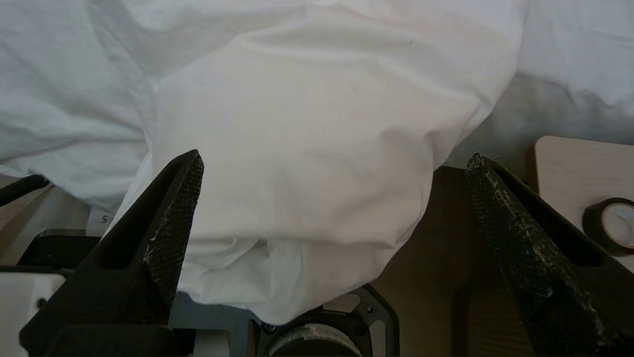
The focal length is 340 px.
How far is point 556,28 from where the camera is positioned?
0.38m

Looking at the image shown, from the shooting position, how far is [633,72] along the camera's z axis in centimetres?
38.3

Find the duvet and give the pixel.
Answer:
(309, 161)

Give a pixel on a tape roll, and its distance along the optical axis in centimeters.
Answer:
(617, 225), 36.3 centimeters

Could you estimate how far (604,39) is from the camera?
15.04 inches

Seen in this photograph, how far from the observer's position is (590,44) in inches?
15.02

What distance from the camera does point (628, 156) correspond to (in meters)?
0.41

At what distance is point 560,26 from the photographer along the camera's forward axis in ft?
1.24

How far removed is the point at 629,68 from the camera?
0.38 m

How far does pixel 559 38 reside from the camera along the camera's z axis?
0.38 metres
